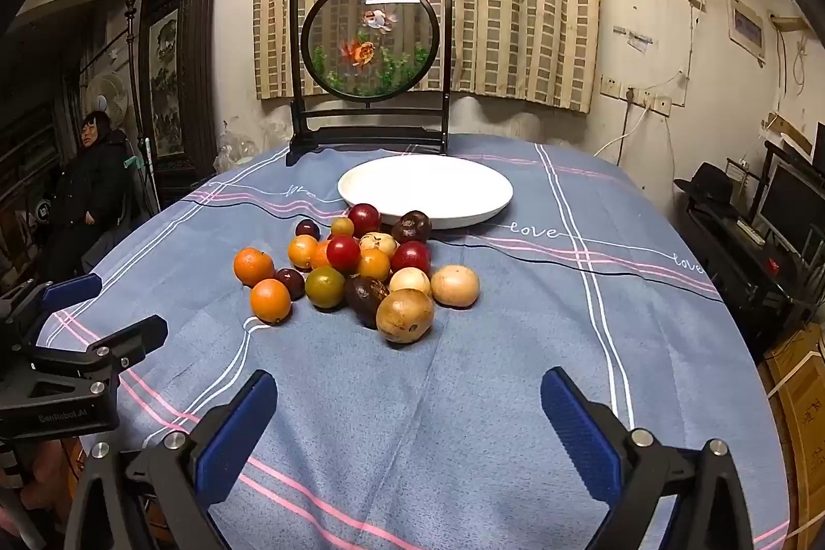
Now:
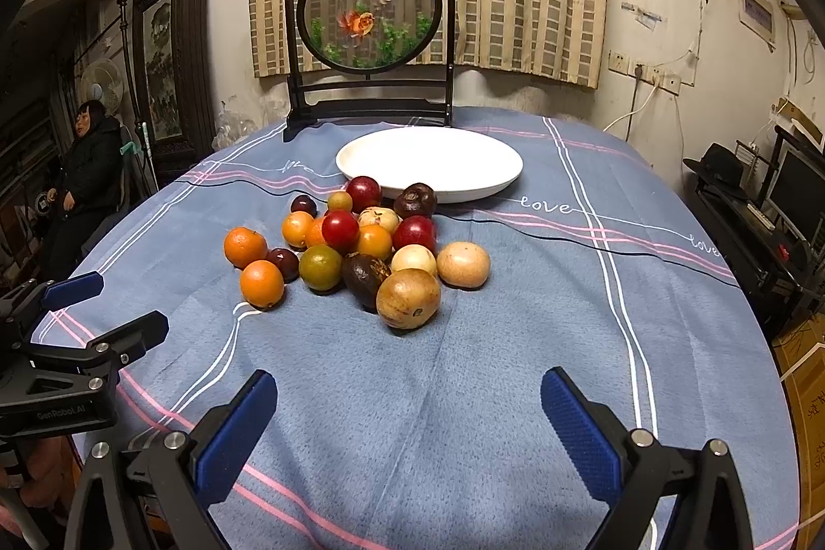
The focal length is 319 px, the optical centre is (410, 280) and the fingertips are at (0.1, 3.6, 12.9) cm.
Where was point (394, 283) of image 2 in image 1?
[392, 301]
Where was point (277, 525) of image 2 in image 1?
[285, 515]
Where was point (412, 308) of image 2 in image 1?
[408, 323]
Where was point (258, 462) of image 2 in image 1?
[267, 458]
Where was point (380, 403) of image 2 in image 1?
[378, 408]
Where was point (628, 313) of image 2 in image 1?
[608, 329]
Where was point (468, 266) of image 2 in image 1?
[459, 287]
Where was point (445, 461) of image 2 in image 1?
[436, 457]
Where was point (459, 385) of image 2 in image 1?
[449, 392]
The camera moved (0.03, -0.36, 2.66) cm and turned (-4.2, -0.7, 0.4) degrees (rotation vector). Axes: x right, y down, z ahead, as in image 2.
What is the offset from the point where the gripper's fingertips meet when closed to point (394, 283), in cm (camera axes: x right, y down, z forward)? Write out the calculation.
Match in image 1: (392, 301)
Lens distortion: small
Corrected for the turn = (392, 301) rotated by (4.2, 0.7, -0.4) degrees = (396, 278)
Parallax in y = 278 - 283 = -5 px, too small to triangulate
Depth by eye ≈ 21.5 cm
Right of the camera = (x - centre x) × depth / focal length = (394 - 410) × 21.5 / 319 = -1.1 cm
Down from the camera = (y - centre y) × depth / focal length = (283 - 280) × 21.5 / 319 = 0.2 cm
From the fingertips = (right, down, depth) - fingertips = (-1.1, 0.2, 21.5) - (0.1, 3.6, 12.9) = (-1.2, -3.4, 8.6) cm
Between the fingers? no
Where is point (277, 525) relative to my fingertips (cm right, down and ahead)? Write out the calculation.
Match in image 1: (285, 515)
Lens distortion: too large to triangulate
Depth by eye ≈ 11.5 cm
Right of the camera ≈ -6.7 cm
Down from the camera ≈ 12.4 cm
From the fingertips = (right, down, depth) - fingertips = (-6.7, 12.4, 11.5) - (0.1, 3.6, 12.9) = (-6.8, 8.8, -1.4) cm
Between the fingers? no
